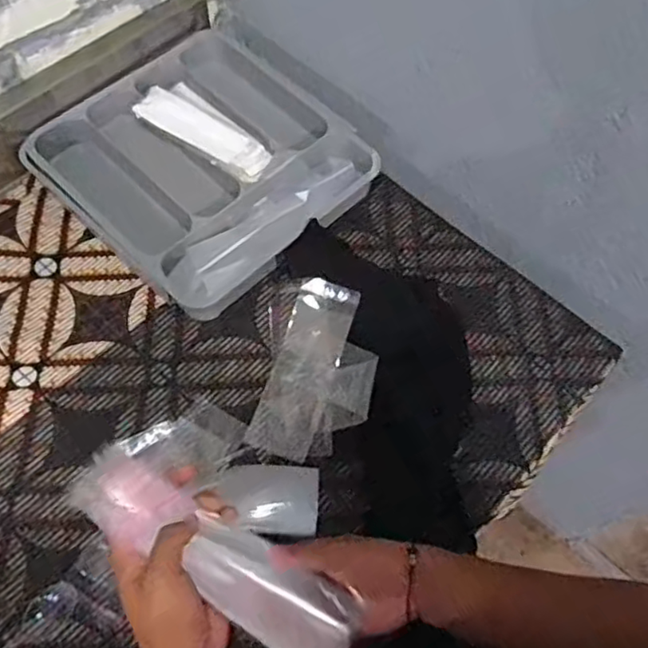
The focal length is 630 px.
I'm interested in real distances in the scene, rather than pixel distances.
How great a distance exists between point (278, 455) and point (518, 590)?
27.4cm

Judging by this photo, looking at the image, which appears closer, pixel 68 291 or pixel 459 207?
pixel 68 291

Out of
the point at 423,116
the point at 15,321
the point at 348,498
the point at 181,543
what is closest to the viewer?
the point at 181,543

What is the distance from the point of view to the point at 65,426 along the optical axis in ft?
2.24

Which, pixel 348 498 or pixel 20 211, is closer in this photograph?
pixel 348 498

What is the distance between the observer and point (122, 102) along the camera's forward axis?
828 mm

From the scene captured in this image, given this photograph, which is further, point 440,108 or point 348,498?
point 440,108

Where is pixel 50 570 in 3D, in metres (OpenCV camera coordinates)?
(-0.264, 0.238, 0.608)

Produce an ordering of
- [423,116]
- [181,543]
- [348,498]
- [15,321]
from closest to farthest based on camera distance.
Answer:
[181,543] → [348,498] → [15,321] → [423,116]

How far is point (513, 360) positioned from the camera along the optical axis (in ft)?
2.43

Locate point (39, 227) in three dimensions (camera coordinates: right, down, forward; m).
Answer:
(-0.358, -0.122, 0.792)

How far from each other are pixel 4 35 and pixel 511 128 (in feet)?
1.98

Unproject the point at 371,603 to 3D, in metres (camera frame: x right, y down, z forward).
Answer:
(0.039, 0.231, 0.521)

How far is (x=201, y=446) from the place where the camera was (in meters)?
0.67

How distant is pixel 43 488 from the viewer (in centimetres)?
65.0

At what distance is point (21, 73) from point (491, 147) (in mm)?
587

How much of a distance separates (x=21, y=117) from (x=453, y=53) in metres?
0.54

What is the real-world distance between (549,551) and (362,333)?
0.98 meters

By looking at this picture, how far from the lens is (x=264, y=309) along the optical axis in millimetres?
748

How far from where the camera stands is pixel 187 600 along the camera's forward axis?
0.44 meters

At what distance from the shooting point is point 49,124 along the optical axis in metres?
0.80

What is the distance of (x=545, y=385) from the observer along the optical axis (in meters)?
0.72

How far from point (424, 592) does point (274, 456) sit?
0.22 m
